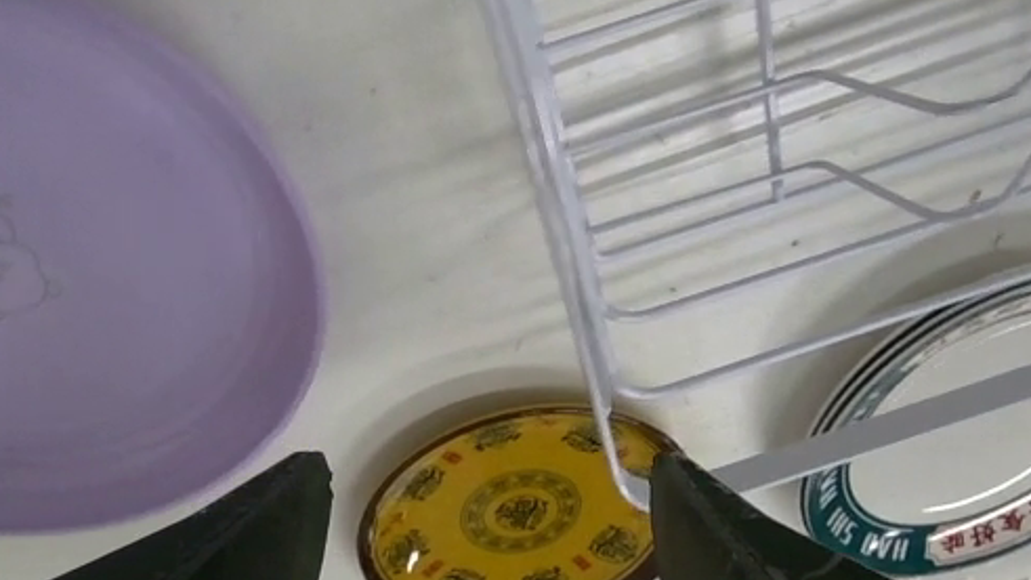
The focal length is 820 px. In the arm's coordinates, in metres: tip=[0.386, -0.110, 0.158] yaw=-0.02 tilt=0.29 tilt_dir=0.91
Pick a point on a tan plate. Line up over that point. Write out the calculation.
Tan plate: pixel (502, 530)
Where the gripper would land: (419, 165)
Error right in the picture ~ 0.024 m
Error up in the picture ~ -0.180 m
Picture right, in the arm's axes = (cos(yaw), sin(yaw)) = (cos(-0.02), sin(-0.02)) = (1.000, -0.020)
Picture up, in the arm's axes = (-sin(yaw), cos(yaw)) = (0.020, 1.000)
Move = error right * picture right + error up * picture up = 0.024 * (1.000, -0.020) + (-0.180) * (0.020, 1.000) = (0.020, -0.180) m
Target = tip + move = (0.386, -0.110) + (0.020, -0.180) = (0.406, -0.290) m
Length of the move = sqrt(0.020**2 + (-0.180)**2) = 0.181 m
Already lined up (within 0.02 m)? 0.181 >= 0.02, so no
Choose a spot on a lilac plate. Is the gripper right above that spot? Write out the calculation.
Lilac plate: pixel (82, 303)
Where the gripper would land: (419, 165)
Error right in the picture ~ -0.114 m
Error up in the picture ~ -0.037 m
Picture right, in the arm's axes = (cos(yaw), sin(yaw)) = (cos(-0.02), sin(-0.02)) = (1.000, -0.020)
Picture up, in the arm's axes = (-sin(yaw), cos(yaw)) = (0.020, 1.000)
Move = error right * picture right + error up * picture up = -0.114 * (1.000, -0.020) + (-0.037) * (0.020, 1.000) = (-0.115, -0.035) m
Target = tip + move = (0.386, -0.110) + (-0.115, -0.035) = (0.271, -0.145) m
Length of the move = sqrt((-0.115)**2 + (-0.035)**2) = 0.120 m
Lined up (within 0.02 m)? 0.120 >= 0.02, so no
